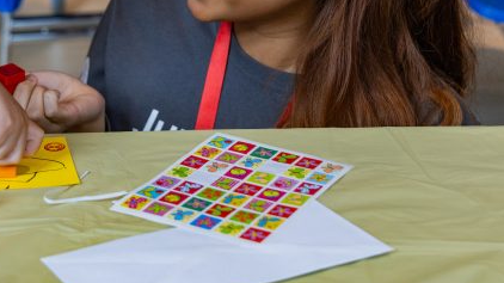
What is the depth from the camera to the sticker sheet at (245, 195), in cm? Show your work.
Edge pixels: (112, 208), (350, 167)
Physical span parallel to the image plane ≈ 18.9 cm
Apparent span = √((350 − 112)² + (208 − 167)²) = 242 px
Focal length ≈ 1630 px
Distance from the camera = focal length × physical span ÷ apparent span = 1630 × 18.9 ÷ 242 = 127.3 cm
